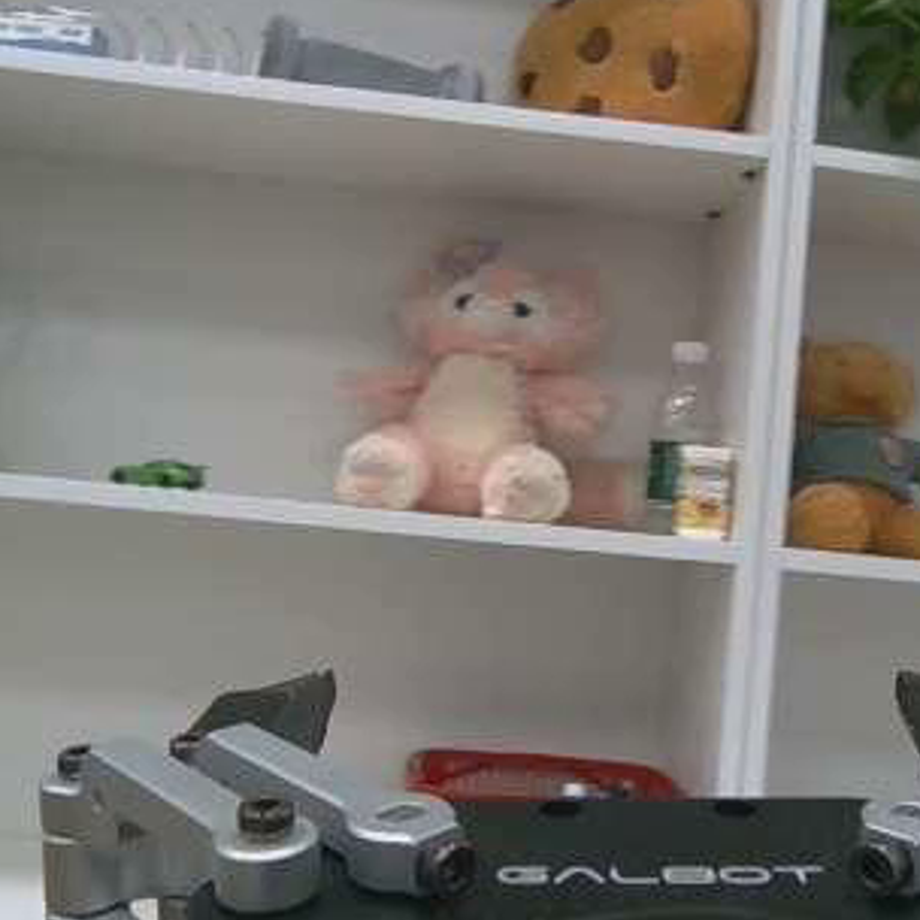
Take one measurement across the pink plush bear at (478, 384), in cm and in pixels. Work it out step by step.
Real span ≈ 19.7 cm
Edges: (401, 369), (606, 409)
Span in pixels = sqrt((606 - 401)^2 + (409 - 369)^2) = 209 px
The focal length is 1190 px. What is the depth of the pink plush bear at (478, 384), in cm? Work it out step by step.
Distance = focal length * real span / span in pixels = 1190 * 19.7 / 209 = 112.2 cm
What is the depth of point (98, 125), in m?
1.081
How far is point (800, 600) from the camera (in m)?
1.229
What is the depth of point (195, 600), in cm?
117.3
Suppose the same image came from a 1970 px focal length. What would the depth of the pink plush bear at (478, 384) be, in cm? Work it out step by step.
Distance = focal length * real span / span in pixels = 1970 * 19.7 / 209 = 185.7 cm
